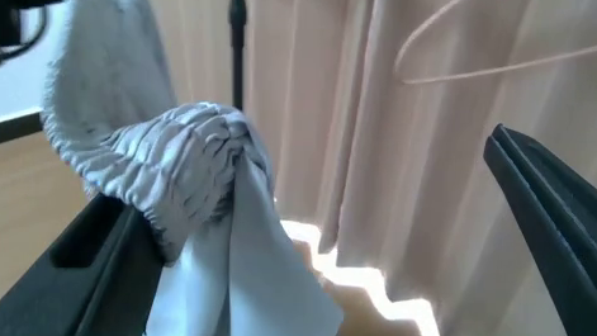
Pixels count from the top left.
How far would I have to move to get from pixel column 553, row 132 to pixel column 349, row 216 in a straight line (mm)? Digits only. 514
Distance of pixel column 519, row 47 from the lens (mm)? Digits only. 657
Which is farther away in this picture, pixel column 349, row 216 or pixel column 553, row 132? pixel column 349, row 216
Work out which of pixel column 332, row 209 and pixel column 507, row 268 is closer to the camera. pixel column 507, row 268
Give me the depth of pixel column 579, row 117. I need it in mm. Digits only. 645
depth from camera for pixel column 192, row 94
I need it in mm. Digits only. 1259
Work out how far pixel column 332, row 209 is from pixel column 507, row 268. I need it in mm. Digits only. 434
